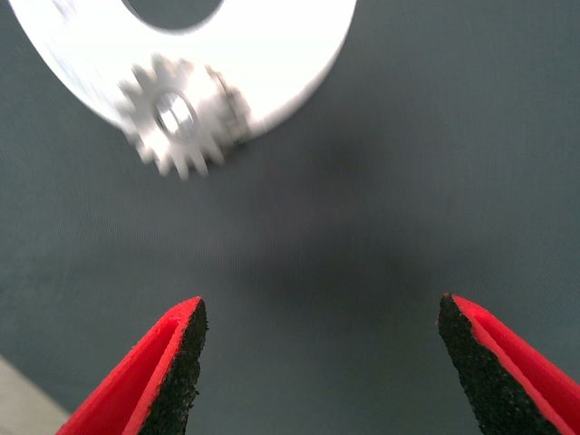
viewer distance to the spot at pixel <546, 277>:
17.2 centimetres
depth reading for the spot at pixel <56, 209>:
17.6 centimetres
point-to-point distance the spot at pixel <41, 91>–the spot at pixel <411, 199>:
17.4 centimetres
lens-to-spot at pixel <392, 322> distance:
18.7 centimetres
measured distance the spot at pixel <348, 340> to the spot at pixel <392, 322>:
2.7 centimetres
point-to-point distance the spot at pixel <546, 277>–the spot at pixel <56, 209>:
24.9 centimetres
